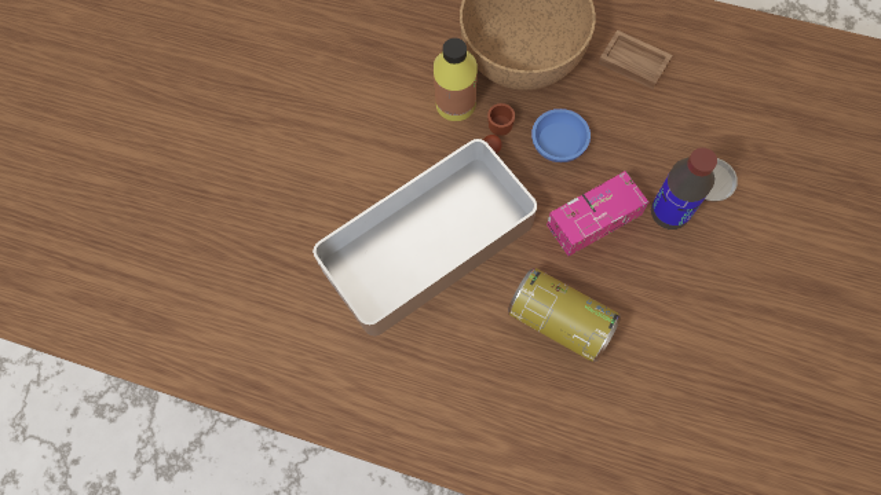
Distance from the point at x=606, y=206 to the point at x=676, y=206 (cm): 8
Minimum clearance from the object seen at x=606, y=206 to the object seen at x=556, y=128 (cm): 6
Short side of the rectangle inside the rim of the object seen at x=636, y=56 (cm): 4
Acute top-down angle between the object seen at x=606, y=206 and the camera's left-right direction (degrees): 30
